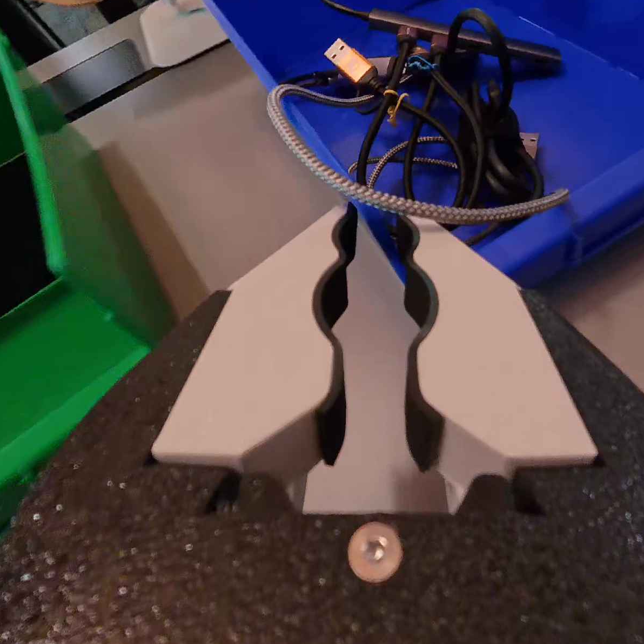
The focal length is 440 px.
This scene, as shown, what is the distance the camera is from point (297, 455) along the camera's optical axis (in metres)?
0.07

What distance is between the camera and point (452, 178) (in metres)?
0.22

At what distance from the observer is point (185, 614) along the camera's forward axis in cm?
5.3

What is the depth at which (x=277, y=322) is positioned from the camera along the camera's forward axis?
91mm

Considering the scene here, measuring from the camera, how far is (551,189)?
8.01 inches

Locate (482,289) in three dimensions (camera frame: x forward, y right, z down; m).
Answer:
(0.092, 0.037, -0.008)

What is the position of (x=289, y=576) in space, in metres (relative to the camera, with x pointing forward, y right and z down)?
(0.054, -0.002, 0.027)

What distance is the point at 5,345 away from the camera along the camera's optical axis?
0.972 ft

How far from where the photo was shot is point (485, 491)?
6.1cm

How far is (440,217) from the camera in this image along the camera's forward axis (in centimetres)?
11.3

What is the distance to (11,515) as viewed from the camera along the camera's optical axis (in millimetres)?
205

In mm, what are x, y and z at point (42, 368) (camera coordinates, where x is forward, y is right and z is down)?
(278, -152, 20)
